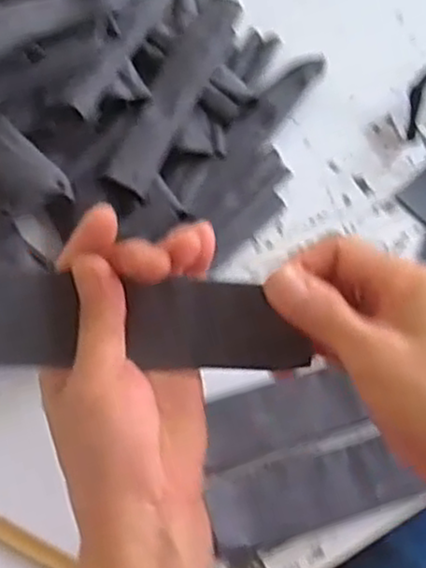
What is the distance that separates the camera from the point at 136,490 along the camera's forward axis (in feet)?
1.038

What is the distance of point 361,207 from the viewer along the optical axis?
1.889ft

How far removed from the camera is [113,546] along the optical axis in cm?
31.2

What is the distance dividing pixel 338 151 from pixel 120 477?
368mm

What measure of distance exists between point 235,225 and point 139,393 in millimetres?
246

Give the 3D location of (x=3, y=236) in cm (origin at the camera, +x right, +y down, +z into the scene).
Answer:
(-15.7, -3.6, 54.4)

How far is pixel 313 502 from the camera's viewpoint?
19.10 inches

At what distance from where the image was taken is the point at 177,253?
1.035ft

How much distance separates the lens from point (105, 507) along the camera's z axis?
31.3cm

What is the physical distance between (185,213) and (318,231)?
0.108m

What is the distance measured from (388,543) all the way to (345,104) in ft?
1.166

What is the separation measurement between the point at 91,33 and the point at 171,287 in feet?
0.889

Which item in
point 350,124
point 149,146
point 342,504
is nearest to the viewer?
point 342,504

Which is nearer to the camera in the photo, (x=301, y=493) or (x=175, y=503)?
(x=175, y=503)

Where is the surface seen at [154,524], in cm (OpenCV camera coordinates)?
(-2.5, 10.5, 31.7)

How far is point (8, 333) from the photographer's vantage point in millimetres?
332

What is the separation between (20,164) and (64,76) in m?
0.078

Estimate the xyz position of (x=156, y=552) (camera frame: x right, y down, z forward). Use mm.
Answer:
(-24, 116, 315)

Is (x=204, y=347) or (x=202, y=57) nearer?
(x=204, y=347)

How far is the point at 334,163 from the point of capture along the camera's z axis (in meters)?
0.590

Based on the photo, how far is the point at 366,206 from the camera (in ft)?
1.889

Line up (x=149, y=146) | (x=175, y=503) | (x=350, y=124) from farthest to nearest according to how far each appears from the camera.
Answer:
1. (x=350, y=124)
2. (x=149, y=146)
3. (x=175, y=503)

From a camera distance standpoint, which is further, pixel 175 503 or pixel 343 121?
pixel 343 121
